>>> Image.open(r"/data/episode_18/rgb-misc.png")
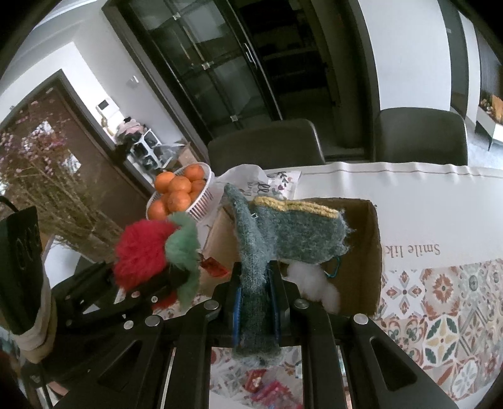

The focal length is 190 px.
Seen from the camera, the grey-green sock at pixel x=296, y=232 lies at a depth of 13.8 centimetres.
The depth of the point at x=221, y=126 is 154.0 centimetres.
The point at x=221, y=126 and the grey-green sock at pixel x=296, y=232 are 164.3 centimetres apart.
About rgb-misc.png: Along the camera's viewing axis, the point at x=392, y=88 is 76.0 centimetres out.
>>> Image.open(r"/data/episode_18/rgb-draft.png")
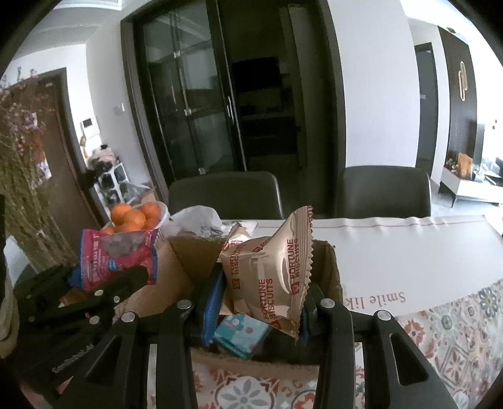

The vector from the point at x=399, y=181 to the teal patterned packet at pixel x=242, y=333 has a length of 60.7 centimetres.
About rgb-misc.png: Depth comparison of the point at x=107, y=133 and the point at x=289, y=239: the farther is the point at x=107, y=133.
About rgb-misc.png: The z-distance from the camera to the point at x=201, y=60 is 103.8 centimetres.
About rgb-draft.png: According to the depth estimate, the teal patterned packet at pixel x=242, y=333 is 19.1 centimetres from the camera.
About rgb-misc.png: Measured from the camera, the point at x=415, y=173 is 36.2 centimetres away.
